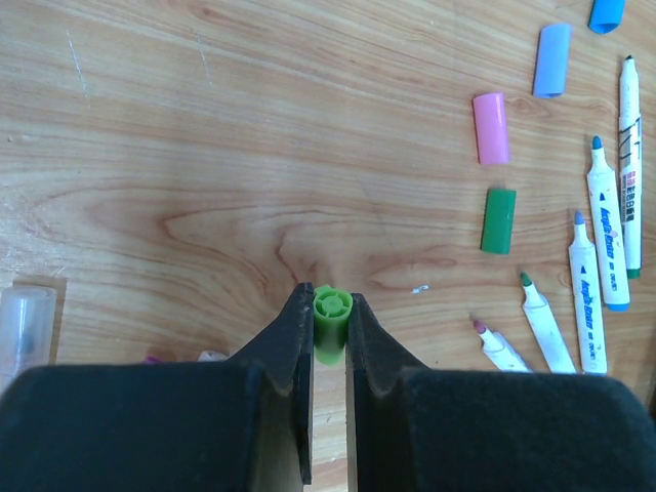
<question>Along the viewing direction, how far away is the pink cap at 488,105 (inches)?</question>
<answer>6.7</answer>
<question>Roughly how far is the pink cap at 488,105 from the green cap at 499,209 in the actual scene (inches)?</question>
<answer>1.9</answer>
<question>gripper aperture needed for the green cap at 499,209 (inches)?</question>
<answer>0.5</answer>
<question>distance camera the green cap at 499,209
Report lengths in inches.</question>
<answer>7.3</answer>
<question>What would the pink cap at 488,105 measure tip to tip (inches)?</question>
<answer>1.2</answer>
<question>Along its longest axis, how long is the green cap at 499,209 (inches)?</question>
<answer>1.2</answer>
